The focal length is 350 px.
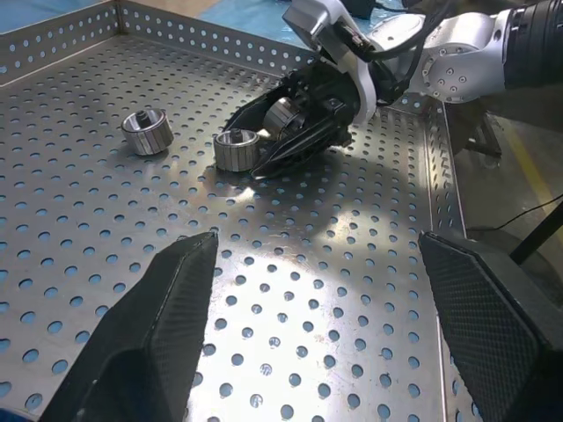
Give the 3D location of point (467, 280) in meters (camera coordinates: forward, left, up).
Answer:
(0.077, -0.042, -0.016)

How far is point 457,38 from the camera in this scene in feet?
0.875

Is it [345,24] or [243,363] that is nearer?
[243,363]

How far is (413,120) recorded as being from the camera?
37.6 centimetres

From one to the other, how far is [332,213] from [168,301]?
194mm

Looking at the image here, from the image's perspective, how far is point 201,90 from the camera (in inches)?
13.88

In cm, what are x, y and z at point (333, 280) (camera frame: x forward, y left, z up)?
(20.8, -3.1, -4.2)

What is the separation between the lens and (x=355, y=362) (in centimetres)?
17.3

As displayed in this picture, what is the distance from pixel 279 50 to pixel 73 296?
0.333 m

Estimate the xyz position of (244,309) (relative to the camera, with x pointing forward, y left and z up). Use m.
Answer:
(0.187, 0.021, -0.053)

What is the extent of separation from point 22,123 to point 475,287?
0.323 metres

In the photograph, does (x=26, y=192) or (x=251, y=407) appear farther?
(x=26, y=192)

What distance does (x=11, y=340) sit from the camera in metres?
0.153

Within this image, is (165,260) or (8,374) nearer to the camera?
(165,260)

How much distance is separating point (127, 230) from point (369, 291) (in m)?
0.151

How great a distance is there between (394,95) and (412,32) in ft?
0.164

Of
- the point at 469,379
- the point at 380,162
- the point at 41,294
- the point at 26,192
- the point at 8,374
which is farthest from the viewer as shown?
the point at 380,162

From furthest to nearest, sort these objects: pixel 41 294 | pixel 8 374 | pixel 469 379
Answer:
1. pixel 41 294
2. pixel 8 374
3. pixel 469 379

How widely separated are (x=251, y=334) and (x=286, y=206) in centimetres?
10.1

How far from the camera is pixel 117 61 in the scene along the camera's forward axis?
36.5cm

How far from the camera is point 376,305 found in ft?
0.653

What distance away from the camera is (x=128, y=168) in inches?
9.85

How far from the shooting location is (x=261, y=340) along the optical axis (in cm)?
17.5
